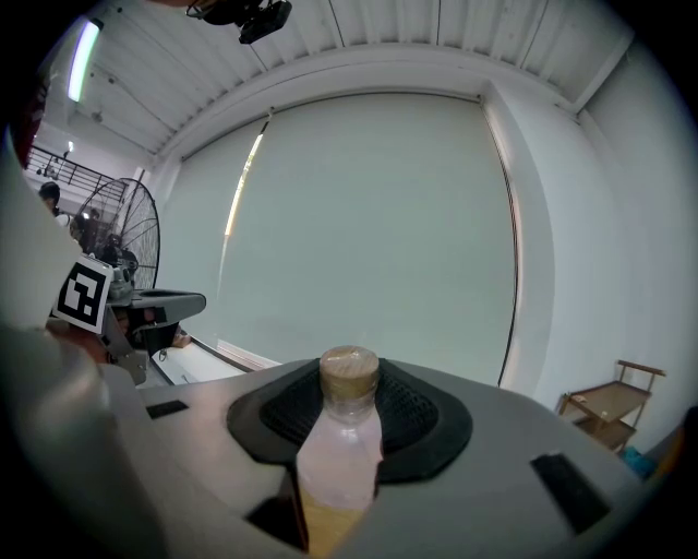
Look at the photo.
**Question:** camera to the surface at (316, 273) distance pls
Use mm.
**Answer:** 826 mm

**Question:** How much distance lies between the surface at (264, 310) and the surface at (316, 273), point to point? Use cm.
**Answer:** 39.0 cm

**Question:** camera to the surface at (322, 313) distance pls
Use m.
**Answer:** 0.803 m

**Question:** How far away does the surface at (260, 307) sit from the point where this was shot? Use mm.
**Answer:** 883 mm

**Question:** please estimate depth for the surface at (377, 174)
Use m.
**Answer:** 0.807 m

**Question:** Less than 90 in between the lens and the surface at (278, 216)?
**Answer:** yes

